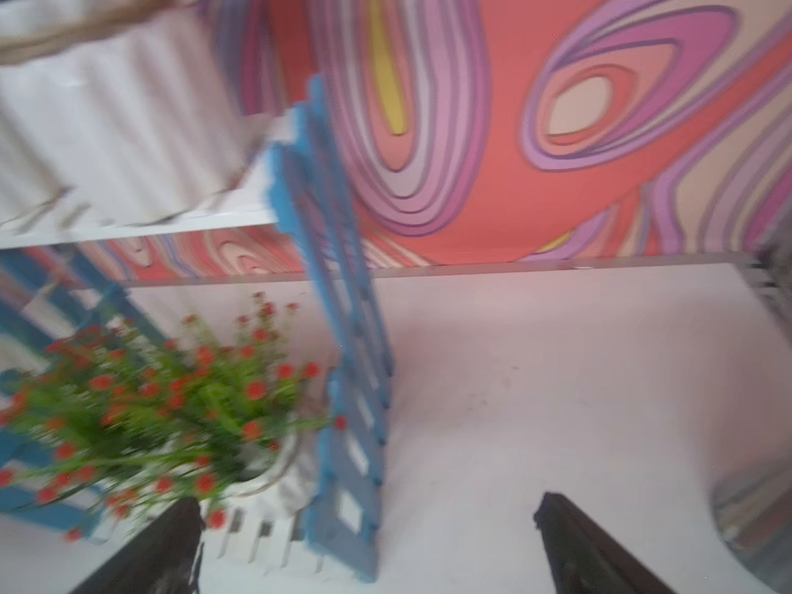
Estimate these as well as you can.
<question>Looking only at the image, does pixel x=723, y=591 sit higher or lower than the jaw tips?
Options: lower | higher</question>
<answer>lower</answer>
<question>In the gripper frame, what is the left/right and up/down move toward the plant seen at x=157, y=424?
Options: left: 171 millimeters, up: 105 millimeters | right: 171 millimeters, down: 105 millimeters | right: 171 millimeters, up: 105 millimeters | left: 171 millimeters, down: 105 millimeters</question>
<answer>left: 171 millimeters, down: 105 millimeters</answer>
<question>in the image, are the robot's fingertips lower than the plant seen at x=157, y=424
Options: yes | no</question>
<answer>yes</answer>
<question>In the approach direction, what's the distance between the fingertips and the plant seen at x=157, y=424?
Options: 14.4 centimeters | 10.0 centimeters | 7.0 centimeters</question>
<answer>14.4 centimeters</answer>
